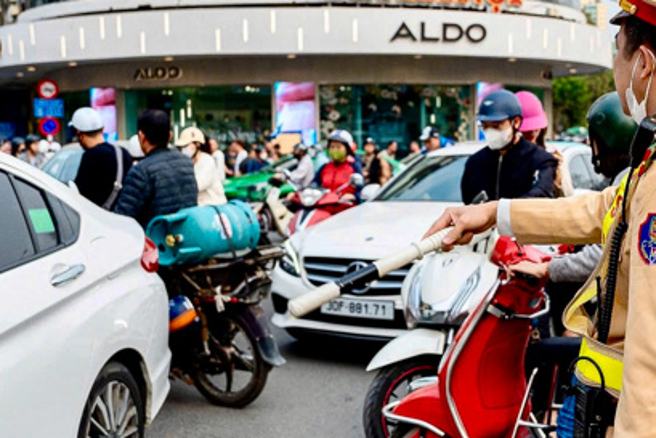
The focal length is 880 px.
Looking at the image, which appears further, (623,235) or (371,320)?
(371,320)

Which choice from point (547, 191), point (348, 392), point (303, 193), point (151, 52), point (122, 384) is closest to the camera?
point (122, 384)

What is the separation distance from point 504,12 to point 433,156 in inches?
760

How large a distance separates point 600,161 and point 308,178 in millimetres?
10476

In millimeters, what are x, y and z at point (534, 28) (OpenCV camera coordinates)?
(6289, -5788, 26383)

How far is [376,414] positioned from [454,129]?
24339 millimetres

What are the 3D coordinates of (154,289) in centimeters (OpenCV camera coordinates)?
(-84, 34, 441)

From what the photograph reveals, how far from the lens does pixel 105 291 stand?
391 cm

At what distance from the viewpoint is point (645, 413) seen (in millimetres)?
1575

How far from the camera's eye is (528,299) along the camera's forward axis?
342 cm

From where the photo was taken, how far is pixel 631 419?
1.59 meters

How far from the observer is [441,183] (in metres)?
7.56

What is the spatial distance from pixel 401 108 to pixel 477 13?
12.6 ft

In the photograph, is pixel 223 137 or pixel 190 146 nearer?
pixel 190 146

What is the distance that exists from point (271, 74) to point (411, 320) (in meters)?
23.5

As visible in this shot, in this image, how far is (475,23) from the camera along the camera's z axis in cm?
2549

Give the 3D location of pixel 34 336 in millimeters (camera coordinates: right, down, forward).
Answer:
(-1048, 421, 3280)

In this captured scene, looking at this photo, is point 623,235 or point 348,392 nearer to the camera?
point 623,235

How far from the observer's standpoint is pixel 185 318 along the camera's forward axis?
522 centimetres

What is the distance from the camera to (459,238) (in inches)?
100

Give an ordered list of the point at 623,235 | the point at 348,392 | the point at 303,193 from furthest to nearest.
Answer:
the point at 303,193 > the point at 348,392 > the point at 623,235

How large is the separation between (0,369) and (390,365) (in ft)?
5.50

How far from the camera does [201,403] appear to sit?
5712mm
